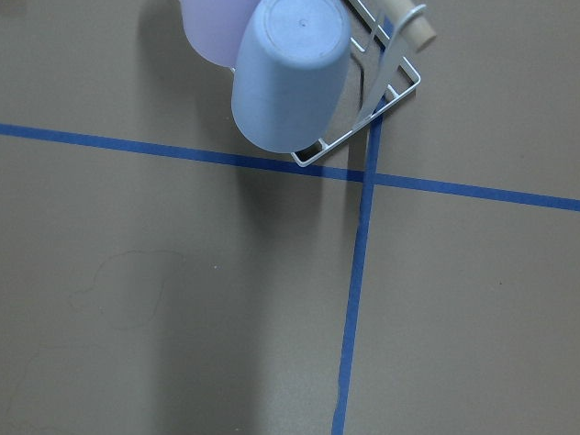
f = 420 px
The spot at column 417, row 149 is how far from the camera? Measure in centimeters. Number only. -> 38.1
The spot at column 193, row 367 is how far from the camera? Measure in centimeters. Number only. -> 36.7
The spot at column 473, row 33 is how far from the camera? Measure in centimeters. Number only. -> 38.9
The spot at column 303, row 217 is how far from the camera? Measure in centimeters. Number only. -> 37.7
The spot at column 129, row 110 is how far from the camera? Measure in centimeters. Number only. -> 38.7
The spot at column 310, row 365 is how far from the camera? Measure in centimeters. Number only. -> 36.7
